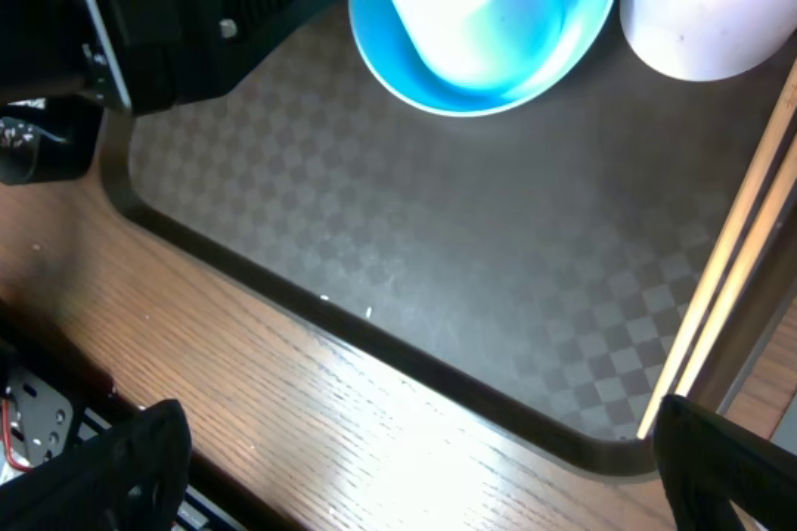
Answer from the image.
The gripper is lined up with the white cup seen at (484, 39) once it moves 29mm to the right and 74mm up.
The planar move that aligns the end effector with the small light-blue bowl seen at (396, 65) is 8mm to the left and 62mm up.
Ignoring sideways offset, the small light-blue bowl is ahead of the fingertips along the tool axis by 173mm.
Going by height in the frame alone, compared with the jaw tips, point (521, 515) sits lower.
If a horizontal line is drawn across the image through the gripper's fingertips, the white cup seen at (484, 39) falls above it.
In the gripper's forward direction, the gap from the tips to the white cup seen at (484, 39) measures 141mm.
